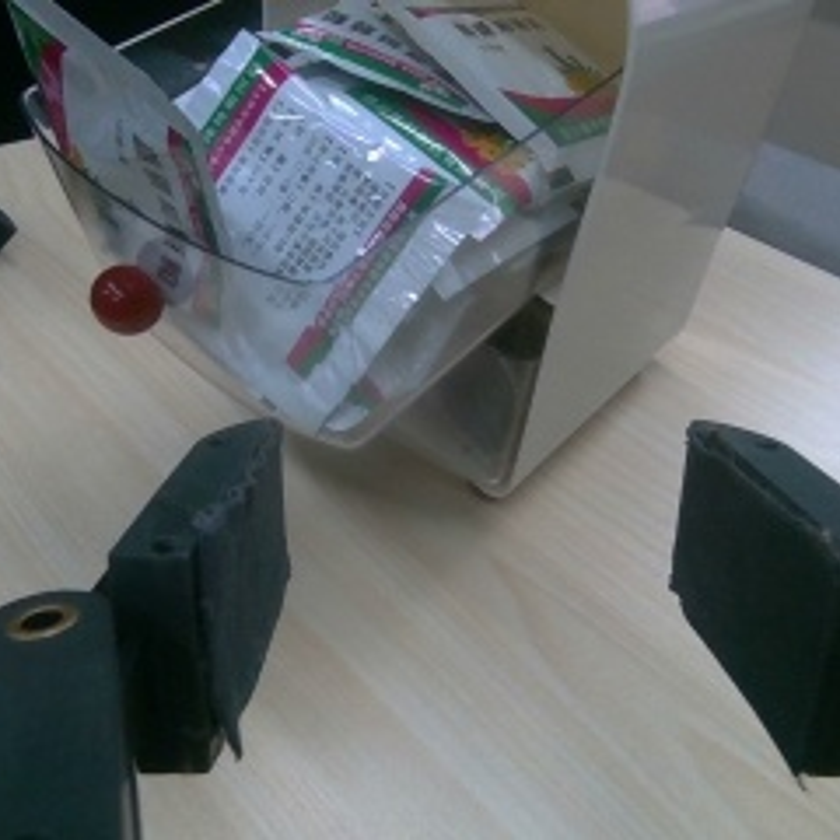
How far is the small red knob from where the picture was taken? Use centimetres. A rough figure will do. Digits only. 18
